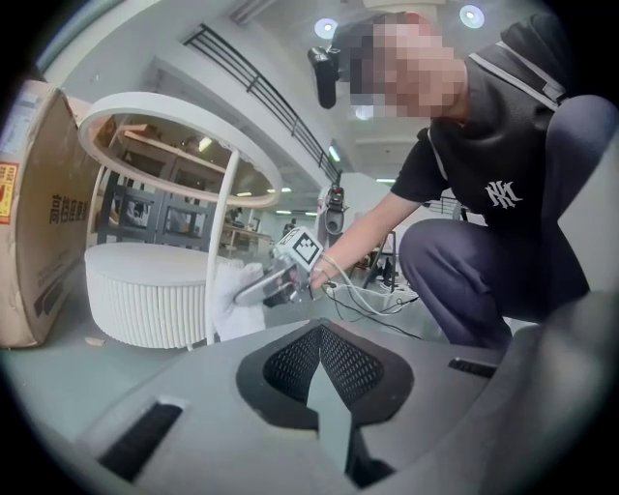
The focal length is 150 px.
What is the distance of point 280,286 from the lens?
26.7cm

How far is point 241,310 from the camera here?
22.9 centimetres

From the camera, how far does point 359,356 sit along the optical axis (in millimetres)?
65

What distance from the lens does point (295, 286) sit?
0.29 meters

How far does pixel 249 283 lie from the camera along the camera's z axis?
0.24 metres

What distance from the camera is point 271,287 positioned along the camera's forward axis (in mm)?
251

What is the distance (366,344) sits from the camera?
68 millimetres

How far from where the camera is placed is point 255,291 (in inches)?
9.10
